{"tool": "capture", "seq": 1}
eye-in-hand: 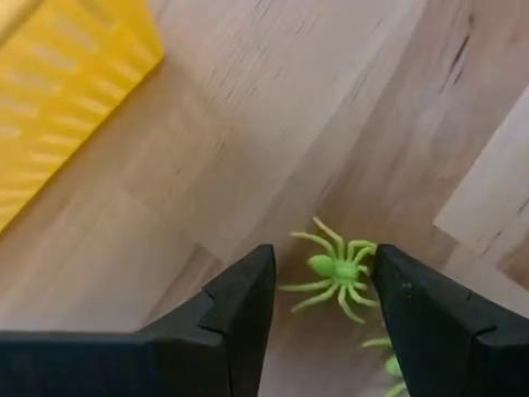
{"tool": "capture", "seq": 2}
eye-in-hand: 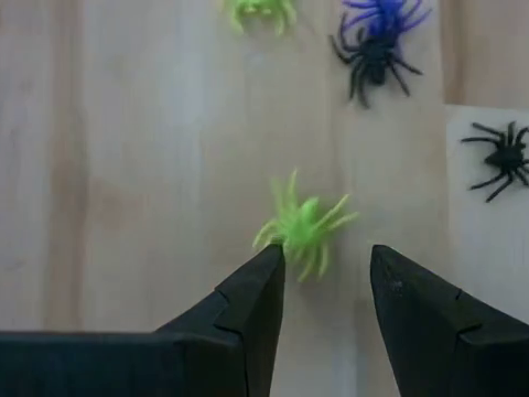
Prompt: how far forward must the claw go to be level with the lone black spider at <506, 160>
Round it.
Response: 4 cm.

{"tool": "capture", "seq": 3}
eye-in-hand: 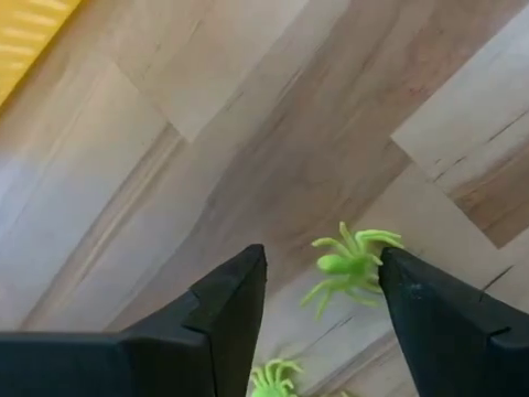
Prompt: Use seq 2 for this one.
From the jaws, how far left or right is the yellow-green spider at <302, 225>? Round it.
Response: Left 1 cm.

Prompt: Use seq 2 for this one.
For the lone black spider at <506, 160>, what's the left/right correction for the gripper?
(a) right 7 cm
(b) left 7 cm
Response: (a)

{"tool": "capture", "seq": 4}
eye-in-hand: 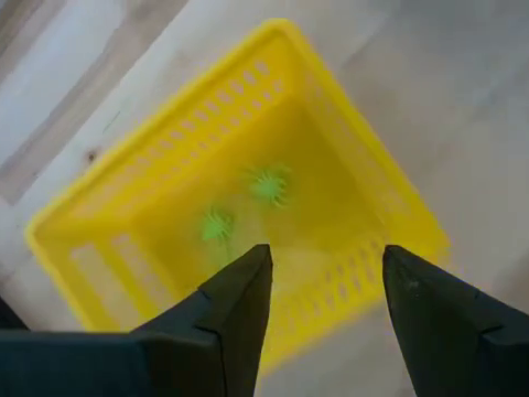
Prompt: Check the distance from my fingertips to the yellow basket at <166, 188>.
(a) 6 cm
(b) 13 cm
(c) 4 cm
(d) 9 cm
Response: (b)

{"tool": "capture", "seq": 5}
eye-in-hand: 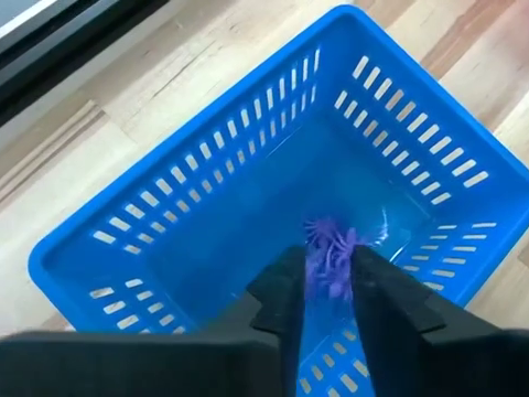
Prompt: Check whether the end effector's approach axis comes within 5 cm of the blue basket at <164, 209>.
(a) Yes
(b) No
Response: (b)

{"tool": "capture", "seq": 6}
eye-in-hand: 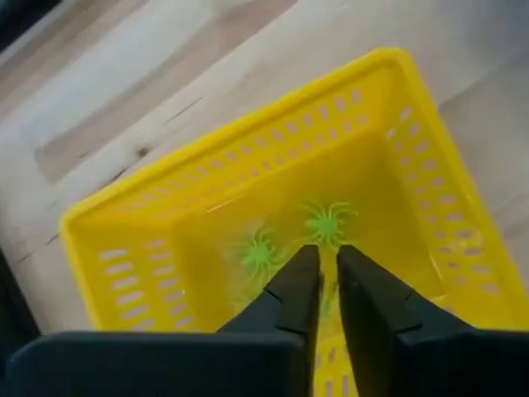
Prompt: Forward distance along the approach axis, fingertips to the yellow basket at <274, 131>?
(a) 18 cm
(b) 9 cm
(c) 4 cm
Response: (c)

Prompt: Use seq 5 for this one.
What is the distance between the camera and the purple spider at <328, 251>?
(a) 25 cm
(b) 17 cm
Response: (b)

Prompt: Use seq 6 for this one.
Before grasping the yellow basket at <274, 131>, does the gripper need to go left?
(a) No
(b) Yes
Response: (b)

